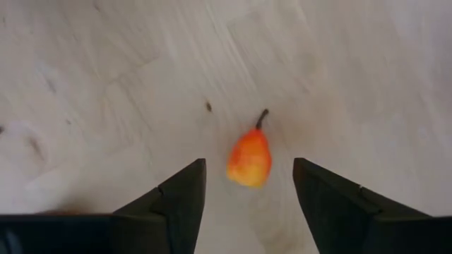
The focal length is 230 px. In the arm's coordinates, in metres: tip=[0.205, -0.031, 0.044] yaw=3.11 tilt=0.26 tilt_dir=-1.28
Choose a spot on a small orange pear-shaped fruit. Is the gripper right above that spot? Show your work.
Small orange pear-shaped fruit: at (253, 166)
Where the gripper would land: (248, 154)
Offset right in the image ≈ 0.003 m
Offset up in the image ≈ -0.007 m
Image right, in the arm's axes = (cos(yaw), sin(yaw)) = (cos(3.11), sin(3.11)) = (-1.000, 0.032)
Image up, in the arm's axes = (-sin(yaw), cos(yaw)) = (-0.032, -1.000)
Move = offset right × image right + offset up × image up = 0.003 × (-1.000, 0.032) + (-0.007) × (-0.032, -1.000) = (-0.003, 0.007) m
Target = tip + move = (0.205, -0.031) + (-0.003, 0.007) = (0.202, -0.024) m
Distance to move = √((-0.003)² + 0.007²) = 0.008 m
Lined up (within 0.02 m)? 0.008 < 0.02, so yes
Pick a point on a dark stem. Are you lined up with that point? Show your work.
Dark stem: at (264, 113)
Where the gripper would land: (248, 154)
Offset right in the image ≈ 0.010 m
Offset up in the image ≈ 0.023 m
Image right, in the arm's axes = (cos(yaw), sin(yaw)) = (cos(3.11), sin(3.11)) = (-1.000, 0.032)
Image up, in the arm's axes = (-sin(yaw), cos(yaw)) = (-0.032, -1.000)
Move = offset right × image right + offset up × image up = 0.010 × (-1.000, 0.032) + 0.023 × (-0.032, -1.000) = (-0.011, -0.023) m
Target = tip + move = (0.205, -0.031) + (-0.011, -0.023) = (0.194, -0.054) m
Distance to move = √((-0.011)² + (-0.023)²) = 0.025 m
Lined up (within 0.02 m)? 0.025 ≥ 0.02, so no
